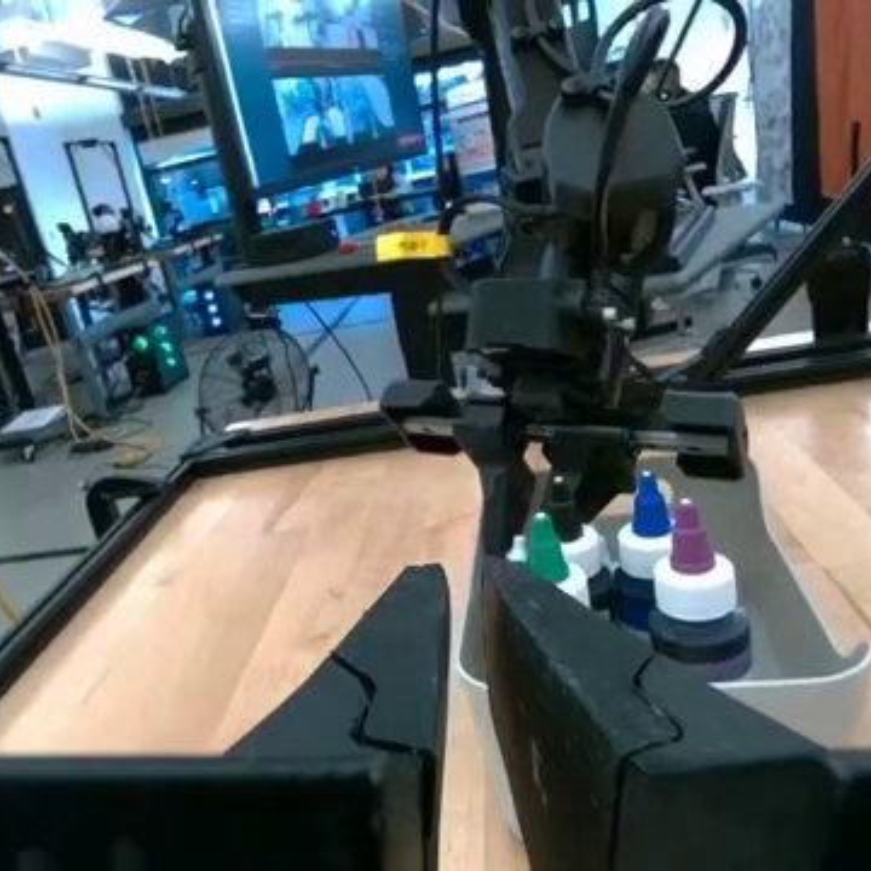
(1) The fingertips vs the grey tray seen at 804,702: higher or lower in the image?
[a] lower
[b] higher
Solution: [b]
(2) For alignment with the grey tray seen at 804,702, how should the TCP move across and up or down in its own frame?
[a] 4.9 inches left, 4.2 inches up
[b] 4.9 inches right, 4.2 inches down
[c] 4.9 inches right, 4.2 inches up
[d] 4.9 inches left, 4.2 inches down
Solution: [b]
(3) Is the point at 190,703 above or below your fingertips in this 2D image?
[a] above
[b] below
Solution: [b]
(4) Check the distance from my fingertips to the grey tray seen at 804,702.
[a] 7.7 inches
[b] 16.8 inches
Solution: [a]
